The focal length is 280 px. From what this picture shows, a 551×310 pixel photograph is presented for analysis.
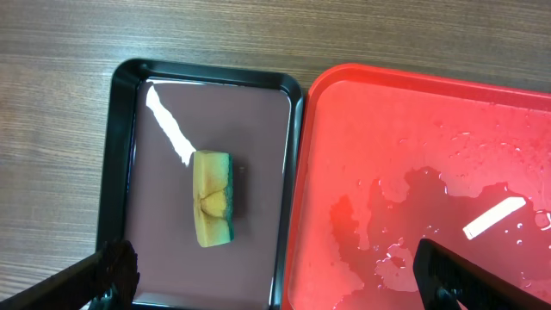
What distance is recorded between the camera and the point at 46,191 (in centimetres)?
31.0

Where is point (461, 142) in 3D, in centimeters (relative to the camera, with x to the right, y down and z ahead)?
(20.5, -1.5, 30.7)

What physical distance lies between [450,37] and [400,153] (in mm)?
142

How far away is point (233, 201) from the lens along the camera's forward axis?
30.8 centimetres

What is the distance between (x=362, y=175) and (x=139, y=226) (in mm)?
253

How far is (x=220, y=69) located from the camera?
0.926 feet

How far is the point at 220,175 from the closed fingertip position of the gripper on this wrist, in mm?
180

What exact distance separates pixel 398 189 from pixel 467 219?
85 millimetres

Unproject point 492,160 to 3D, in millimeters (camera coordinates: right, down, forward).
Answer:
(240, 5, 308)

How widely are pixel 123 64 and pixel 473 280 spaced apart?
12.01 inches

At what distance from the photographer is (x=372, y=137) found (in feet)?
1.009

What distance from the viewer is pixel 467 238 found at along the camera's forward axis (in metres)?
0.310

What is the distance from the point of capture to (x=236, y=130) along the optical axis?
30.6cm

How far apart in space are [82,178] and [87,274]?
0.953 ft

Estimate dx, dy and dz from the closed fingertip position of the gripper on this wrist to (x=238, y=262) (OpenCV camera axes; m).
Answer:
(-0.041, 0.084, 0.213)

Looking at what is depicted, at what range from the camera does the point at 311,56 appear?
30.9 centimetres

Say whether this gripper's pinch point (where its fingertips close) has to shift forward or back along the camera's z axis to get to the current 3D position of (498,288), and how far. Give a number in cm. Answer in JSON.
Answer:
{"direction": "back", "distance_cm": 3.2}

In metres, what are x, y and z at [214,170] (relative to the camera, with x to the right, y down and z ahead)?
(-0.058, 0.013, 0.265)

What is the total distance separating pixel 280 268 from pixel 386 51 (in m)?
0.267

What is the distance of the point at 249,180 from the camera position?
0.307 meters

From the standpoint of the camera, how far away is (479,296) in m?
0.066

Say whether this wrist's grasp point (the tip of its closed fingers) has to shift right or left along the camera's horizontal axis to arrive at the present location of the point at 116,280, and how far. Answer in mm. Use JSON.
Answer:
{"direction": "left", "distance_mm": 48}
